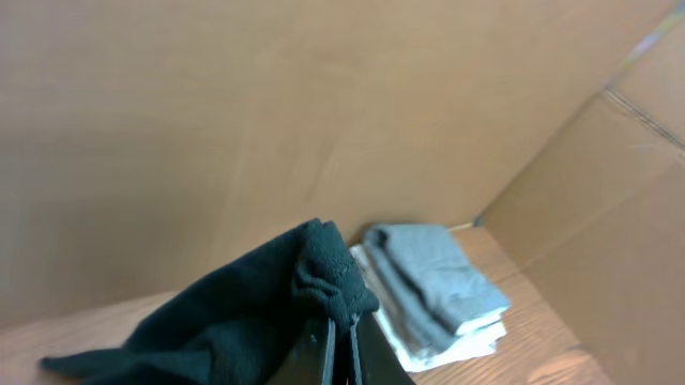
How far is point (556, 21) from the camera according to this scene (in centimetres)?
49.6

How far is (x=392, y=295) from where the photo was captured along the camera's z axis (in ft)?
2.182

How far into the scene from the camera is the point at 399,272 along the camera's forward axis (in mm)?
655

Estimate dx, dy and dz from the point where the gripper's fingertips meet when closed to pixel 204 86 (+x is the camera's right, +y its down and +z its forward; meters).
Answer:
(-0.125, -0.132, 0.220)

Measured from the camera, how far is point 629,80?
0.736 metres

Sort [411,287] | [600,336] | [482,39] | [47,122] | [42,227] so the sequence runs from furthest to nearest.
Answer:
1. [600,336]
2. [411,287]
3. [482,39]
4. [42,227]
5. [47,122]

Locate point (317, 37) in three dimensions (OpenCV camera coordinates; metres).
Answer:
(-0.025, -0.149, 0.332)

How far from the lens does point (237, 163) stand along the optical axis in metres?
0.416

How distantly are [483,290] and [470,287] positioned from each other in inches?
1.19

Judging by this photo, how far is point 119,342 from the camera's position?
1.652 feet

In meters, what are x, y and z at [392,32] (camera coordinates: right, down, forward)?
(0.052, -0.173, 0.371)

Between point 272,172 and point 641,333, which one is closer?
point 272,172

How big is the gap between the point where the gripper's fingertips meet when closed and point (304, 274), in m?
0.017

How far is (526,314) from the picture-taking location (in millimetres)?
865

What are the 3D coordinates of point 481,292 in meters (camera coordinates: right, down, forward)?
(0.282, 0.203, 0.711)

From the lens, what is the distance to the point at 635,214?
0.755 m

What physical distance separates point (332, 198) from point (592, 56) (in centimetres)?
54.0

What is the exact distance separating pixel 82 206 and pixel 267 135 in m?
0.208

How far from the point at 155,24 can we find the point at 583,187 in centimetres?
92.6

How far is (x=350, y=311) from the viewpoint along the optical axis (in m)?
0.088

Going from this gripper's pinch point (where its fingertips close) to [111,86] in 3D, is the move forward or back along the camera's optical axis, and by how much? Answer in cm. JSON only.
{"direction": "forward", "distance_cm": 18.3}

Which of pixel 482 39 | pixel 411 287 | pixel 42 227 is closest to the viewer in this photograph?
pixel 42 227

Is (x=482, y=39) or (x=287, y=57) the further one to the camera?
(x=482, y=39)

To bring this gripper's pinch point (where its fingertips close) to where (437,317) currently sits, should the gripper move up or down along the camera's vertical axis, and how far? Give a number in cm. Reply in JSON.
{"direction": "down", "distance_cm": 18.5}

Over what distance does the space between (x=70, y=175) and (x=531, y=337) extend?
931mm

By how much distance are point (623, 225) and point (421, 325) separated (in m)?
0.543
